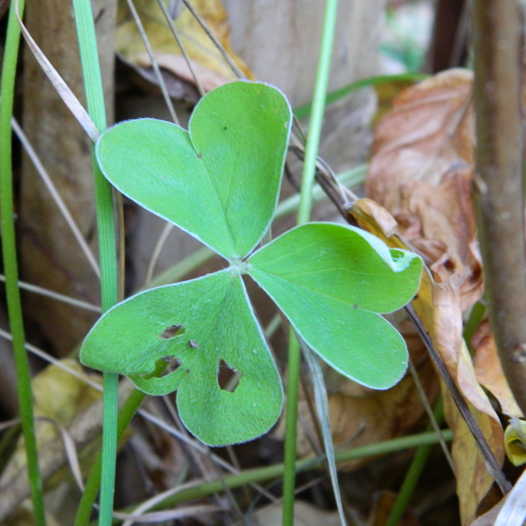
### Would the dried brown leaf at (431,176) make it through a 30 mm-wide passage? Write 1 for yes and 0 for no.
1

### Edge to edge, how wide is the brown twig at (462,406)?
Just about 1 mm.

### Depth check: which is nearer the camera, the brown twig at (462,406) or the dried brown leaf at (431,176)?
The brown twig is nearer the lens.

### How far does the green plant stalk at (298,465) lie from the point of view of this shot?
106 mm, roughly.

